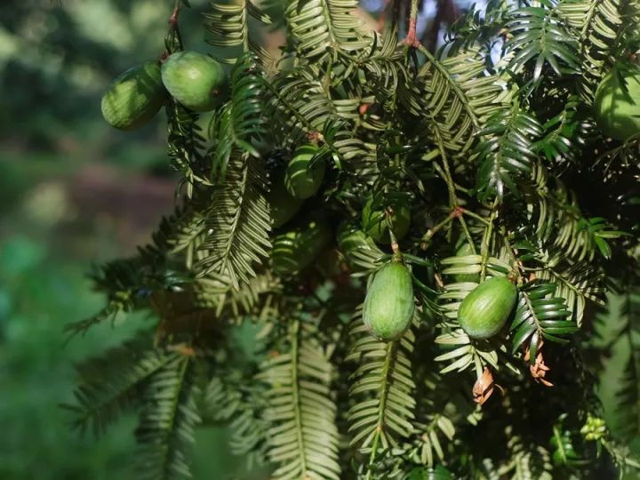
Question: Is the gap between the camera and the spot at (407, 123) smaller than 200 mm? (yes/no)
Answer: No

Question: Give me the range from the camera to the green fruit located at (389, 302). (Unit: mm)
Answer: 345 mm

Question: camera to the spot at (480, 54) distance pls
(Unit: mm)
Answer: 398 mm

